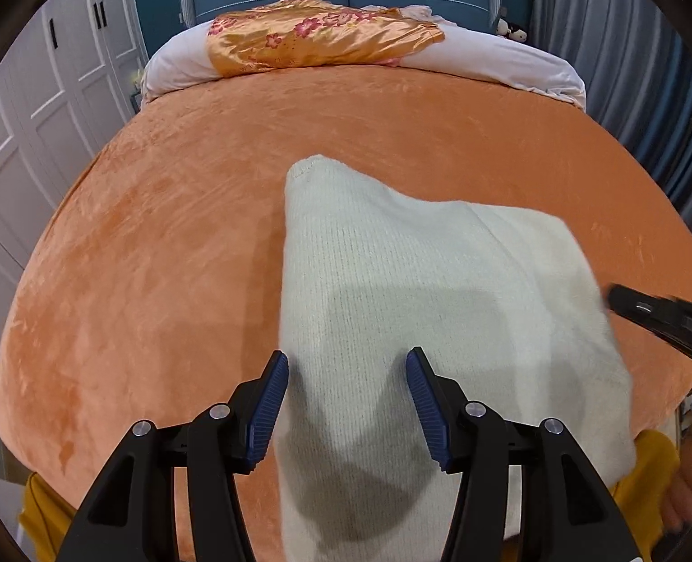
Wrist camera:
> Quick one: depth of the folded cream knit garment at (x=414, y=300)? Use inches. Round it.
Looks like 5 inches.
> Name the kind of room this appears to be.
A bedroom.
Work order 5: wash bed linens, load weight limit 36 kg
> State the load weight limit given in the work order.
The load weight limit is 36 kg.
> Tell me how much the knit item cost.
Can't tell from the photo.
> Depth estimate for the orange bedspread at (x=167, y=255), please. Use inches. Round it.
Looks like 10 inches.
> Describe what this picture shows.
A black two-jawed gripper is held over a cream knit item lying on a bed with an orange cover, with pillows at the far end.
